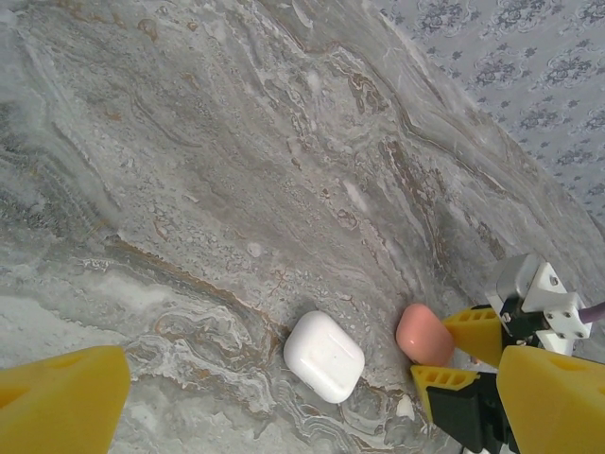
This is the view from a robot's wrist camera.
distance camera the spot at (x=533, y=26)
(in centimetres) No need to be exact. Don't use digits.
forty-three centimetres
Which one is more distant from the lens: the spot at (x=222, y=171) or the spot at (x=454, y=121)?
the spot at (x=454, y=121)
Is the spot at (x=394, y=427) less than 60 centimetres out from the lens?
yes
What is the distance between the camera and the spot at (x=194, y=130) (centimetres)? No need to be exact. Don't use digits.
twenty-five centimetres
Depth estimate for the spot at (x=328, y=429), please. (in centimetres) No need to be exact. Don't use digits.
twenty-five centimetres
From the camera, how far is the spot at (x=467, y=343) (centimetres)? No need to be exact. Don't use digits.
thirty-one centimetres
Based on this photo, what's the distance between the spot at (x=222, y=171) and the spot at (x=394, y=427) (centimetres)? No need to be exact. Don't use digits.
twenty-three centimetres
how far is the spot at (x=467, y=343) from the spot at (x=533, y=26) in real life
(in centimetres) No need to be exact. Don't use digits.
thirty-eight centimetres
